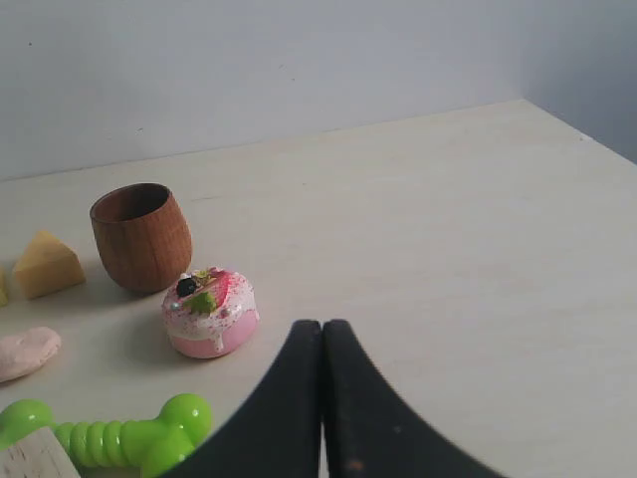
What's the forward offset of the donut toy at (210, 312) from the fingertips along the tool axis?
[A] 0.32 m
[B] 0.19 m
B
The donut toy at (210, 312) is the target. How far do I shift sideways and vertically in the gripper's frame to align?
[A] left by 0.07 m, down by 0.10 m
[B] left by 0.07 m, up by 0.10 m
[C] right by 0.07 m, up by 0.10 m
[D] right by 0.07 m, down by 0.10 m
A
